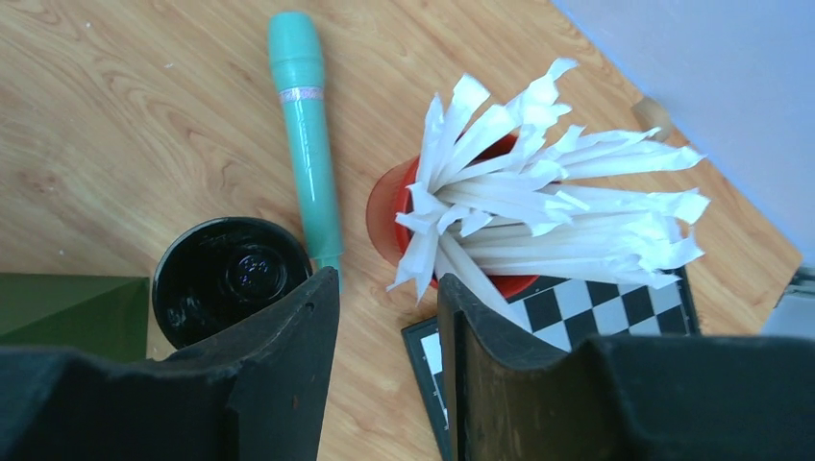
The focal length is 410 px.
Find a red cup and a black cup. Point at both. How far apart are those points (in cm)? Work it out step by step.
Red cup: at (381, 208), depth ≈ 35.0 cm
Black cup: at (235, 263), depth ≈ 32.0 cm
Offset in the image plane ≈ 12.0 cm
Depth offset = 35.0 − 32.0 = 3.0 cm
Distance = √(offset in the image plane² + depth offset²) = √(12.0² + 3.0²) = 12.4 cm
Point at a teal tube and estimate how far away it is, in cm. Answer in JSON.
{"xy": [295, 52], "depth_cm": 32.5}
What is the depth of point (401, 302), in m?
0.393
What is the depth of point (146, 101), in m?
0.339
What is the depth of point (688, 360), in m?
0.033
